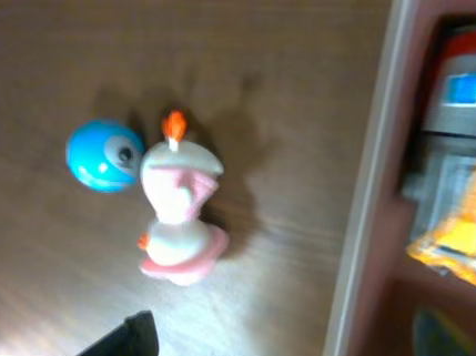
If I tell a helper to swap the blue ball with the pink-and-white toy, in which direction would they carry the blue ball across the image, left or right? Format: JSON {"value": "right"}
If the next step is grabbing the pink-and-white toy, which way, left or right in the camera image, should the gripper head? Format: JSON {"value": "left"}
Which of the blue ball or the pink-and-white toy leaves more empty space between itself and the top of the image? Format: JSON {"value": "the pink-and-white toy"}
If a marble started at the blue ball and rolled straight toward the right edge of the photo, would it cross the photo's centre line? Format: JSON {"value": "yes"}
